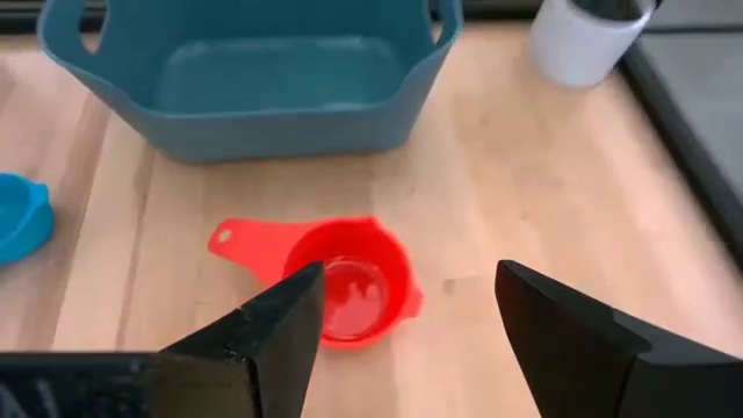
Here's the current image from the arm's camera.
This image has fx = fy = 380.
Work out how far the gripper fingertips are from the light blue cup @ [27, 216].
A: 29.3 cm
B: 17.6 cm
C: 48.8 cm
A
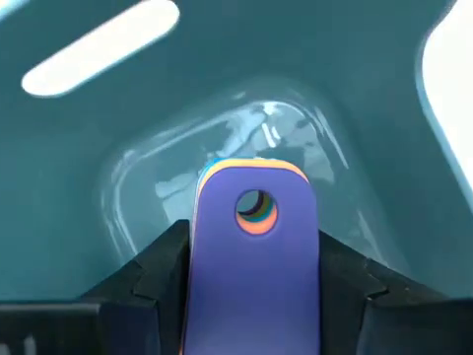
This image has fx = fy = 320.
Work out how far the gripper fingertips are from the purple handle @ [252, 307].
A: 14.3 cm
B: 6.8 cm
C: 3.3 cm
C
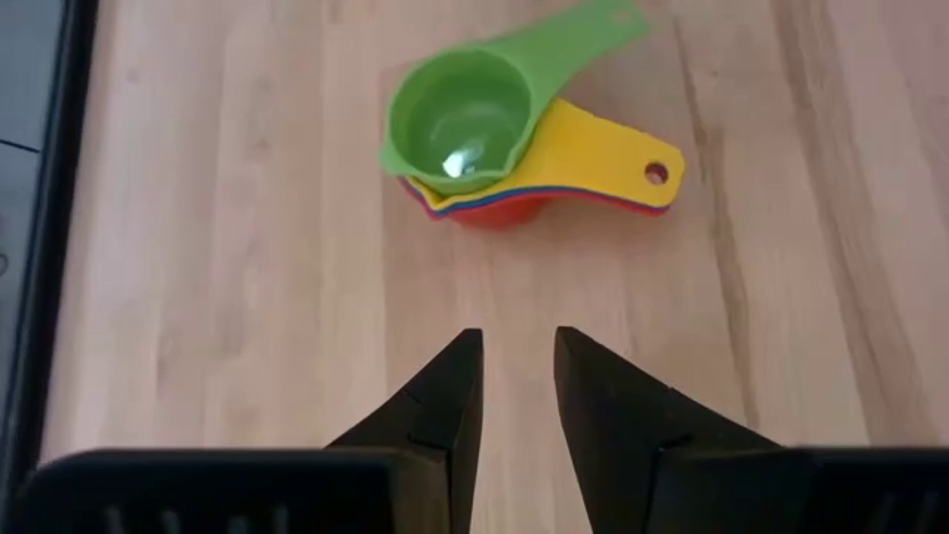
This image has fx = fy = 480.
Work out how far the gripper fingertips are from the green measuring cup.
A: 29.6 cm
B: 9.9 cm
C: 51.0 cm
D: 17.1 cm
D
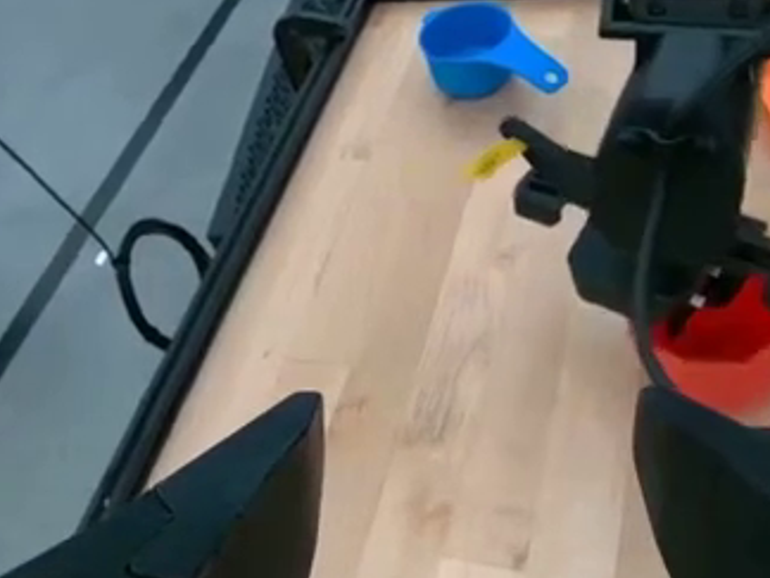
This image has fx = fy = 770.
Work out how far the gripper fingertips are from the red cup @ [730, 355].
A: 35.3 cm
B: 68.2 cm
A
